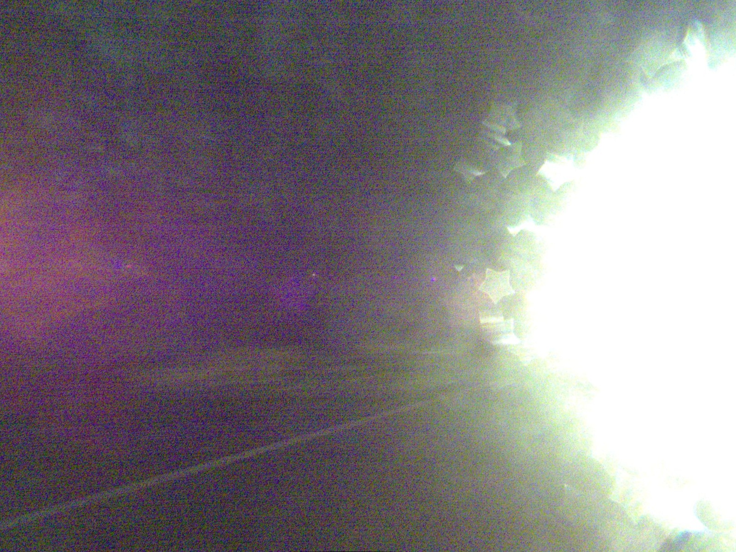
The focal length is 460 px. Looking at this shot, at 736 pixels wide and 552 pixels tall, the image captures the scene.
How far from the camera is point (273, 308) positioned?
994 centimetres

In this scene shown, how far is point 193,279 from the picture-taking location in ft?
29.4

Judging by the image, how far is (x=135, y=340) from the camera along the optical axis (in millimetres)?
7123

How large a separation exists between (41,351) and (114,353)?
0.91 metres

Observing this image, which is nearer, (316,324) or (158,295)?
(158,295)

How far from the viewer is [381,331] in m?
10.00

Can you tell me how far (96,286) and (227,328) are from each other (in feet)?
8.04

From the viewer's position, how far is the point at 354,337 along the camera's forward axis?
9.49 meters

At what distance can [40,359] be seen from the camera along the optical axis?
5.99 meters

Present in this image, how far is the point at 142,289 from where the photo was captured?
8.35 meters

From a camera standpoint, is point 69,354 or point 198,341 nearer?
point 69,354

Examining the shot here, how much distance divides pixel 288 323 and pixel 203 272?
2.26 m

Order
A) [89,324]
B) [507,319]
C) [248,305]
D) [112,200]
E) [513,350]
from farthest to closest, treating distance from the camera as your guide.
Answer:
[507,319] → [248,305] → [513,350] → [112,200] → [89,324]

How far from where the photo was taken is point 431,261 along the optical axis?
16.4 meters

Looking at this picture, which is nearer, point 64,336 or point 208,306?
point 64,336

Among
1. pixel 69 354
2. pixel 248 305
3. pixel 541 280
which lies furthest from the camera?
pixel 541 280

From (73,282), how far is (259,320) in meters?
3.43

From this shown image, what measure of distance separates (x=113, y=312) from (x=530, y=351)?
7.63 m

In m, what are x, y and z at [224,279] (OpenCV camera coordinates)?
(-3.14, 0.08, 9.87)

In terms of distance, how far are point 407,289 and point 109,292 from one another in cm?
786

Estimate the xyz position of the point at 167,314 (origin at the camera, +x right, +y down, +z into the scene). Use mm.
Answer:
(-3679, 680, 8245)

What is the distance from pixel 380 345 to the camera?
361 inches

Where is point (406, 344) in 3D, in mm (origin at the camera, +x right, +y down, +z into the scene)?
(802, 1368, 9505)
